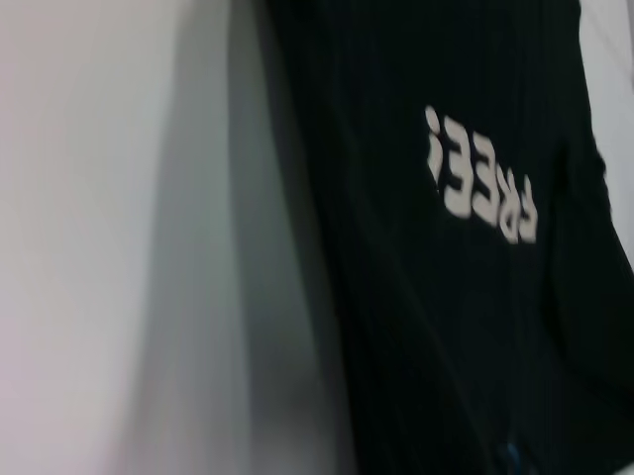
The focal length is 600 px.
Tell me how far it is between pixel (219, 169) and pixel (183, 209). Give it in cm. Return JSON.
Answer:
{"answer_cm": 2.2}
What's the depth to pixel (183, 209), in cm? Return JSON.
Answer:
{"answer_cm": 18.6}
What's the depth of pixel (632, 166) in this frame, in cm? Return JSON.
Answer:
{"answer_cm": 80.0}
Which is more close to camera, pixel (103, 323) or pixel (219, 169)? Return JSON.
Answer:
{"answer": "pixel (103, 323)"}
